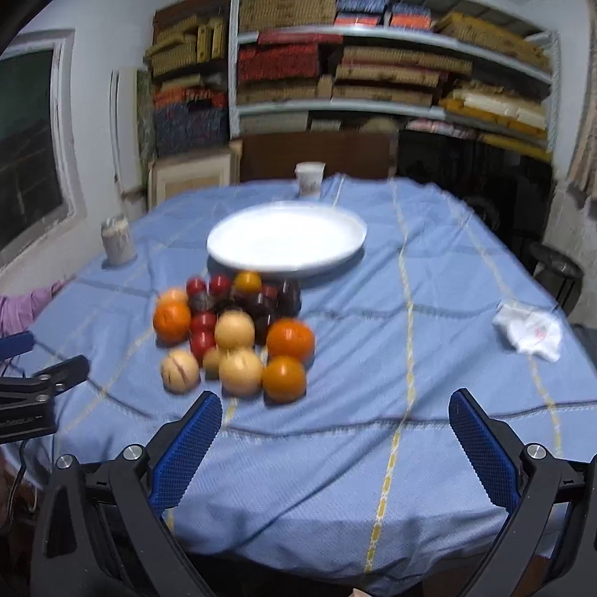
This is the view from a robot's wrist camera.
Once the picture is rotated 180 degrees, which would have the smaller top-origin y pixel value, the paper cup at column 308, row 172 or the orange fruit at column 283, row 380?
=> the orange fruit
Suppose a depth-based mist overlay is applied to the picture. Which of the paper cup at column 308, row 172 or the can at column 117, row 239 would be hidden less by the mist?
=> the can
Sweeping a ruler's edge top-to-bottom across the picture, which object does it meet first, the can at column 117, row 239 or the orange fruit at column 283, row 380?
=> the can
Suppose a caption reads 'the can at column 117, row 239 appears on the right side of the orange fruit at column 283, row 380'. Is the caption in error?
=> yes
Suppose the camera were aimed squarely at the can at column 117, row 239. Which way, right or left, should it pan to center the orange fruit at column 283, row 380?
=> right
